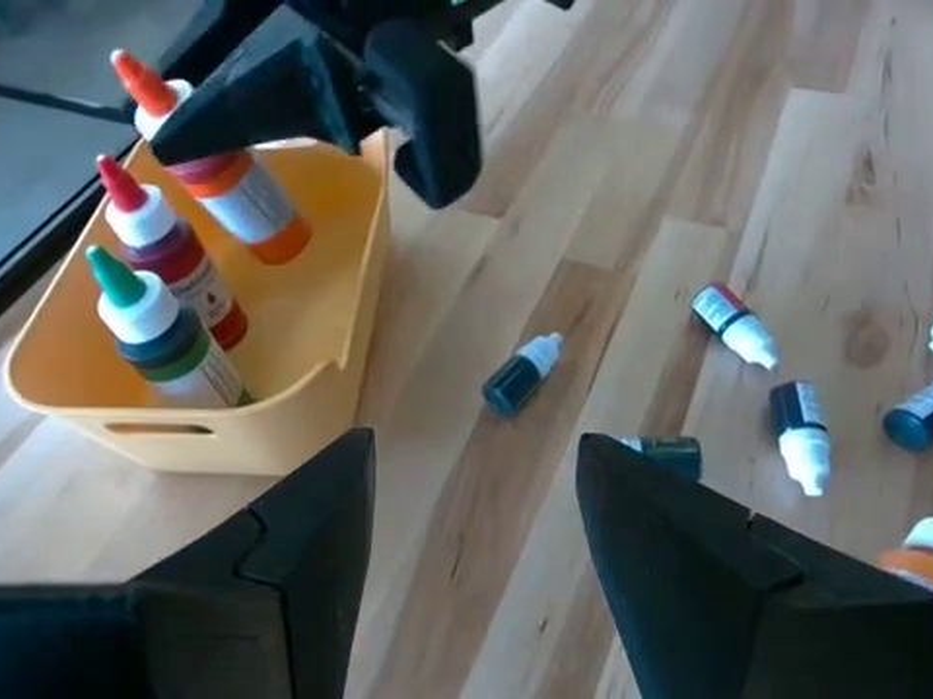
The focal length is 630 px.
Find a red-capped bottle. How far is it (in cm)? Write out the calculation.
Location: (164, 251)
Edges: (99, 174), (239, 340)
Size in the image = √((239 - 99)² + (340 - 174)²) = 217 px
True size ≈ 11.0 cm
Distance = focal length · true size / size in the image = 630 · 11.0 / 217 = 31.9 cm
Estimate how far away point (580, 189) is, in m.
0.39
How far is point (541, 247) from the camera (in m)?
0.37
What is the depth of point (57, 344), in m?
0.29
